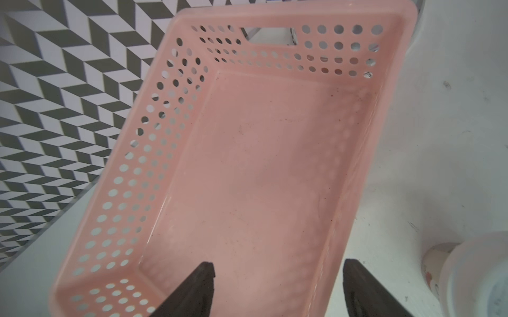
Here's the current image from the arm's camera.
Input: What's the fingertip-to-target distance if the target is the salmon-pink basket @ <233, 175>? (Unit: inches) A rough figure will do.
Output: approx 6 inches
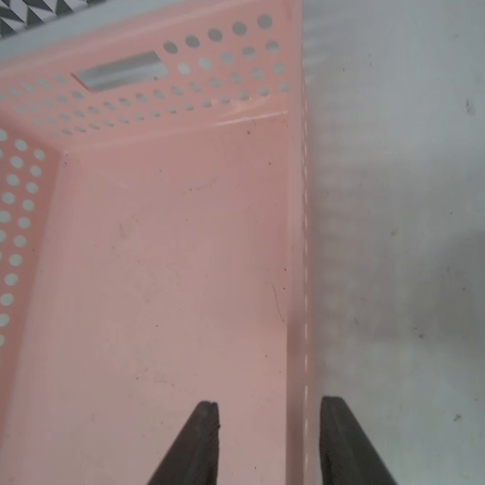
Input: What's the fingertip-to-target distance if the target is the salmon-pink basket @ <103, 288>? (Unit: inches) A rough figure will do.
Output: approx 7 inches
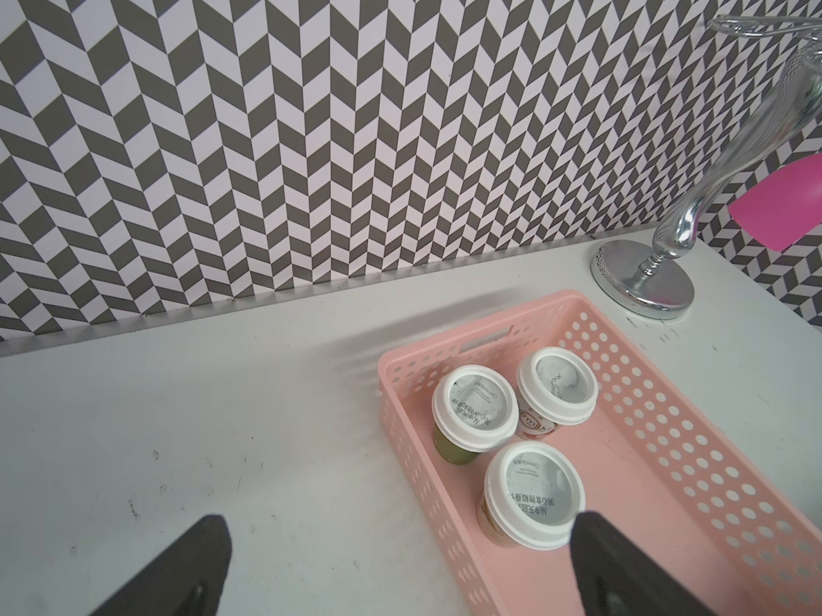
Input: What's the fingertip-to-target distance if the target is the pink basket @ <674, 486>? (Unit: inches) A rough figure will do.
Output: approx 16 inches
